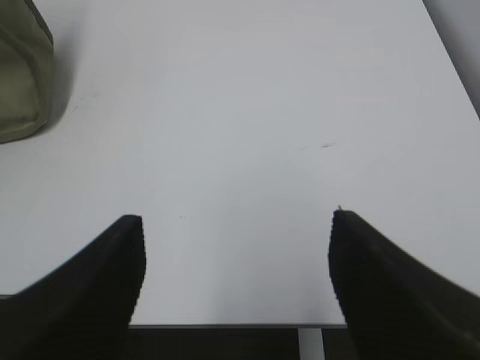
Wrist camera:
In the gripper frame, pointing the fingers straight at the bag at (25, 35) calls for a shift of 19.2 cm to the left and 4.1 cm up.
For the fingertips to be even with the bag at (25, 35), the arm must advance 27.0 cm.
